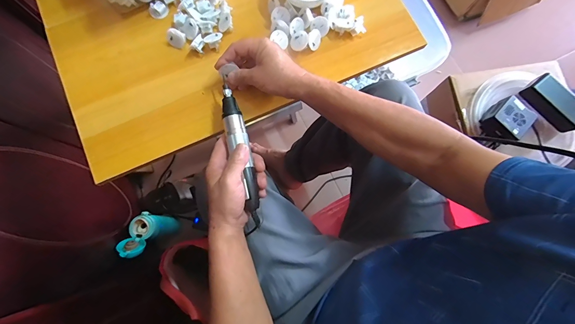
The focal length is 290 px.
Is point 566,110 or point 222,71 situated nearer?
point 222,71

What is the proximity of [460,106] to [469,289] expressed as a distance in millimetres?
524

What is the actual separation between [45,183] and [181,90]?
1.086 ft

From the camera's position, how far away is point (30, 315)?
36.4cm

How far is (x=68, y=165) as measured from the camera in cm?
64.1

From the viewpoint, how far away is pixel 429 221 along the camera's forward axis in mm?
491

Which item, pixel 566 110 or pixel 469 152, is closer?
pixel 469 152

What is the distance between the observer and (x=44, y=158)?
581mm

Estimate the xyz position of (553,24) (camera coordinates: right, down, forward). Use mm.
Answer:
(925, -479, 1019)

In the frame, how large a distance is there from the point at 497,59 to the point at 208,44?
122.0 cm

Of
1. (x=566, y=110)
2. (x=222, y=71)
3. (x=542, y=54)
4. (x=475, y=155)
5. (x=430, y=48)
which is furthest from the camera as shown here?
(x=542, y=54)

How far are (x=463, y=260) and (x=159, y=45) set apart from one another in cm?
54.2

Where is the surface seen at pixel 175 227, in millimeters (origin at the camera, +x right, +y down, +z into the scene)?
(-325, 189, 853)

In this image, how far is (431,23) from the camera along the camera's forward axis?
0.81 metres

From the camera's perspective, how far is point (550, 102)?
616 mm

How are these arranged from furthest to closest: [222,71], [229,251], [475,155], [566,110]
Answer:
[566,110], [222,71], [229,251], [475,155]

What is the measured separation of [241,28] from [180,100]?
0.21 meters

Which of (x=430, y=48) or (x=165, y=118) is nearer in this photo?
(x=165, y=118)

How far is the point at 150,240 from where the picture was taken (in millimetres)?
747

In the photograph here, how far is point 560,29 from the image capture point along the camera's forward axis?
102.6cm

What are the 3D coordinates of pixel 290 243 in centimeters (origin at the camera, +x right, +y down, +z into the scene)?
(0.5, 13.6, 48.9)

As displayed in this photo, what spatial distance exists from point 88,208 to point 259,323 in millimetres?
504

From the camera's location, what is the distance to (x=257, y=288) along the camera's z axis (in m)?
0.40
